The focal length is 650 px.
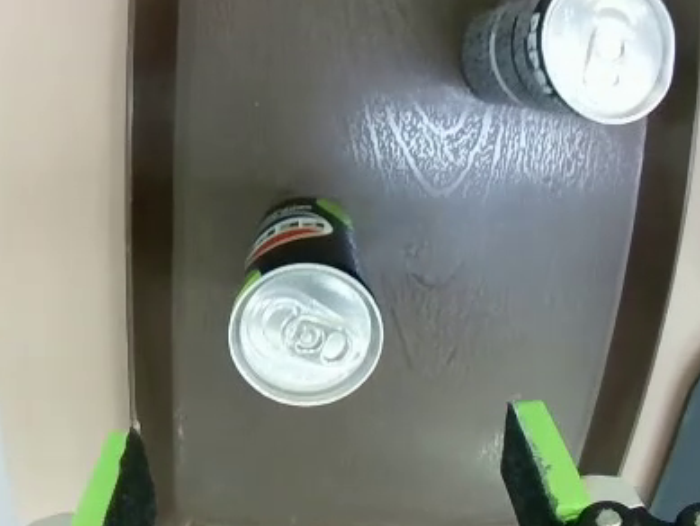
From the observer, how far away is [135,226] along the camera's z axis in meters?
0.299

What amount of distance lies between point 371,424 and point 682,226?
203 mm

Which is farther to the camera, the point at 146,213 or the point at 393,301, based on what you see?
the point at 393,301

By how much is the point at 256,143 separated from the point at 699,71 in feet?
0.764

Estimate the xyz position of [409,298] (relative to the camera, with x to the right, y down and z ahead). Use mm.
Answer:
(31, 18, 341)

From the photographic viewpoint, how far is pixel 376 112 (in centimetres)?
31.1

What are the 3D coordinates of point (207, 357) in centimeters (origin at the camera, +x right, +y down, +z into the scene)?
(-7.5, 5.1, 34.2)

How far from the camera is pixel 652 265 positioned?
1.104 ft

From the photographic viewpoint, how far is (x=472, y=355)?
0.354 meters

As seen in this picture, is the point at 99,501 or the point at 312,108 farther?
the point at 312,108

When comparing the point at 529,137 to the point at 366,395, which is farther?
the point at 366,395

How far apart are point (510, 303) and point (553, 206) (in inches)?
2.23

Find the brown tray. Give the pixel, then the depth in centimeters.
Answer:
[236,65], 29.9 centimeters

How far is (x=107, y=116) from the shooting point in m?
0.303

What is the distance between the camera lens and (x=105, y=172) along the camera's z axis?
310mm

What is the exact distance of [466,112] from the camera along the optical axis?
0.315 m

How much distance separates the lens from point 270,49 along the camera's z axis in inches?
11.75

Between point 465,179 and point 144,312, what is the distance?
0.573 ft
